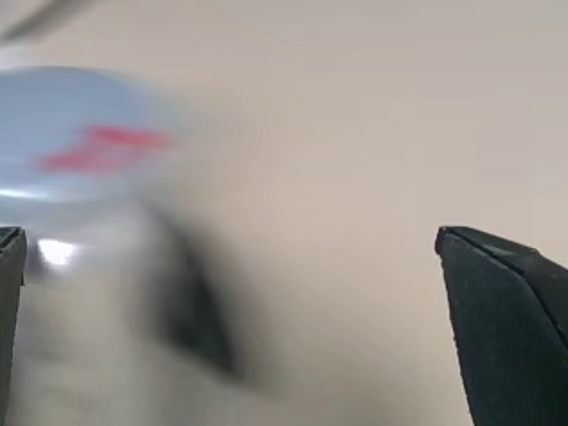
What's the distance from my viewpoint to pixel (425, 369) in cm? Approximately 30.6 centimetres.
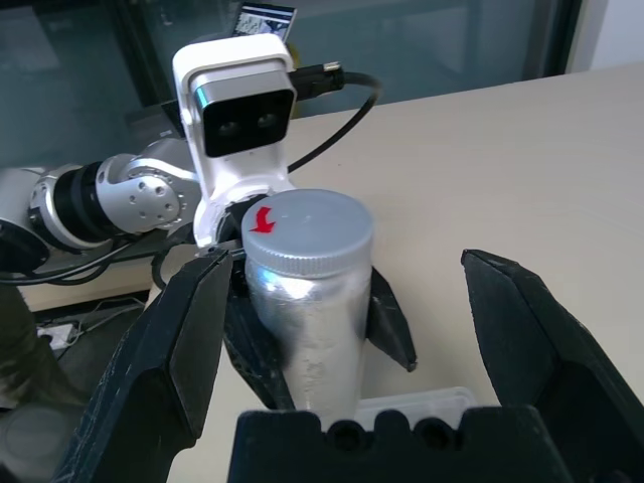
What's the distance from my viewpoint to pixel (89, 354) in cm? Approximately 121.4 centimetres.
